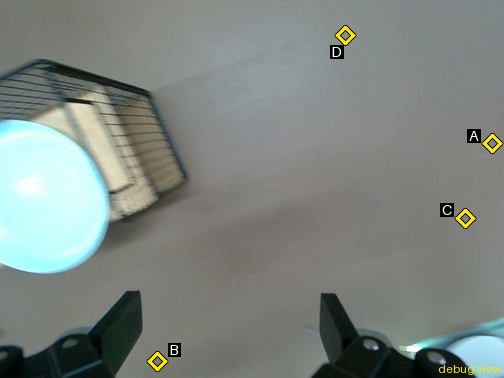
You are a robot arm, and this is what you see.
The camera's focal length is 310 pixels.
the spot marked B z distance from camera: 612mm
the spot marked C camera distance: 529mm
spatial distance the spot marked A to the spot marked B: 735mm
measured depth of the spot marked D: 471mm
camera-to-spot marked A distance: 499mm
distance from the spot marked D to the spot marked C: 375mm
